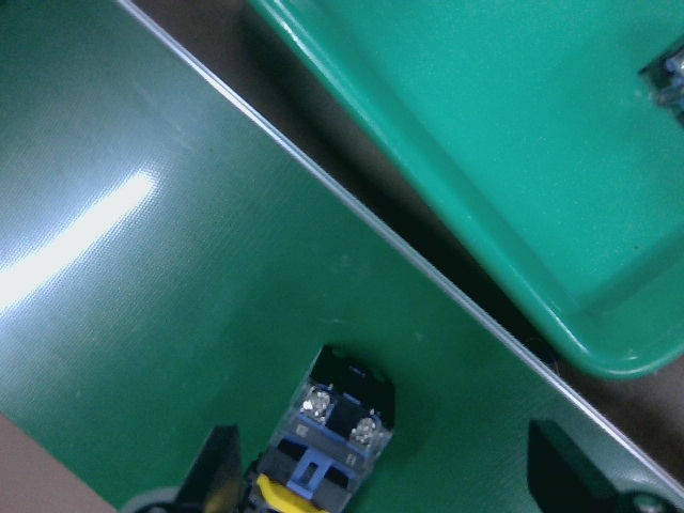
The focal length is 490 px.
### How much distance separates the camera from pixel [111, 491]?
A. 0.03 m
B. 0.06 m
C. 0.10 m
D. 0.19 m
D

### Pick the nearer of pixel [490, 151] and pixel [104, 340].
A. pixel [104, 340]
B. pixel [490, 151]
A

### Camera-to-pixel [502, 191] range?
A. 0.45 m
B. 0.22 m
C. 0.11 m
B

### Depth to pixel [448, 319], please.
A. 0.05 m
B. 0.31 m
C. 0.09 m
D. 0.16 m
D

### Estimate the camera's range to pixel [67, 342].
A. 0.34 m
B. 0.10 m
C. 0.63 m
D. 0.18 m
D

